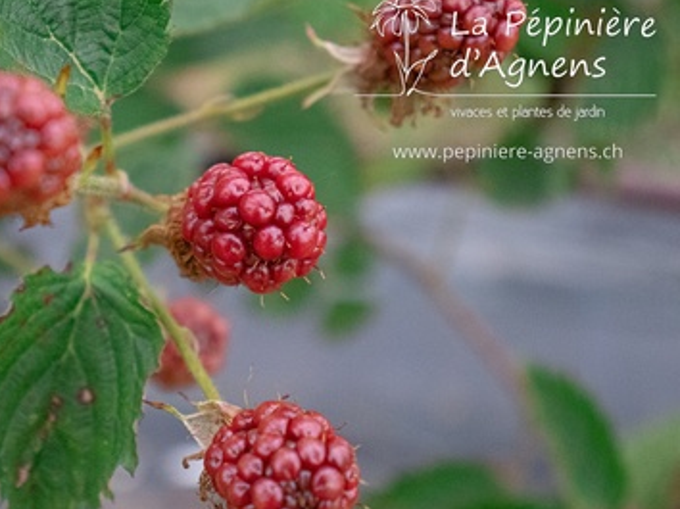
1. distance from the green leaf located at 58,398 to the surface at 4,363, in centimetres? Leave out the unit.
0.8
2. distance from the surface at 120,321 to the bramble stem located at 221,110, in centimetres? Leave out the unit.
3.1
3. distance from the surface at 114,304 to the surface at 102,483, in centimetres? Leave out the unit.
2.1
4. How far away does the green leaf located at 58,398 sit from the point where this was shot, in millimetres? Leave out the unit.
211
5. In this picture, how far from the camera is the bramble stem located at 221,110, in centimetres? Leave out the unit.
22.0
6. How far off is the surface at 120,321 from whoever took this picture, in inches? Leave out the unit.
8.2
